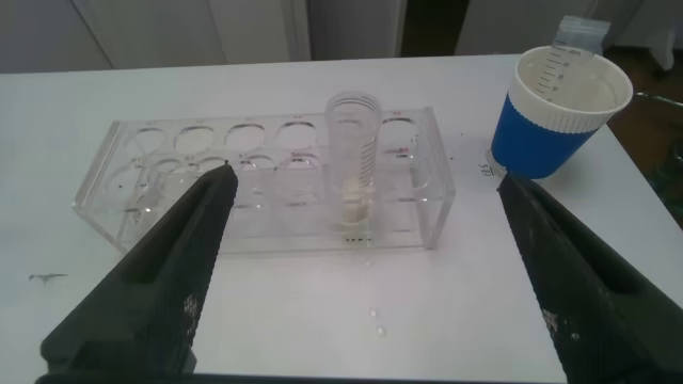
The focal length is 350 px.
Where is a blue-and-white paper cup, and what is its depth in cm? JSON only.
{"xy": [544, 129], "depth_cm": 24.6}
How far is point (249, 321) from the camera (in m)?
0.236
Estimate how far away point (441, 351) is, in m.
0.223
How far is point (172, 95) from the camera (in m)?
0.369
